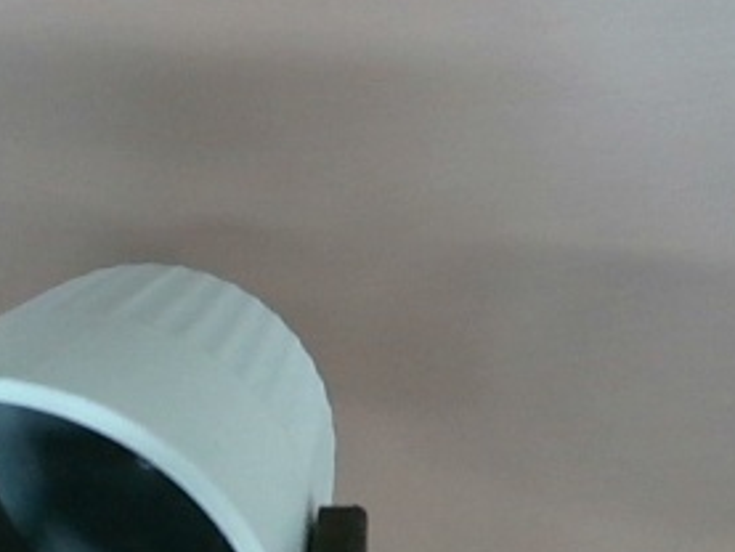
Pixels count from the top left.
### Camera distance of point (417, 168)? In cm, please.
31.5 centimeters

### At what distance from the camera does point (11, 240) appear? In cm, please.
33.5 centimeters

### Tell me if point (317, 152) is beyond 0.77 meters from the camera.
No

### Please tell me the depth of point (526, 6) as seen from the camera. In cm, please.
30.2 centimeters

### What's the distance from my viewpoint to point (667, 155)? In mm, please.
306 millimeters

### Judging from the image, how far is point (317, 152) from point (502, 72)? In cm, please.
6.2 centimeters

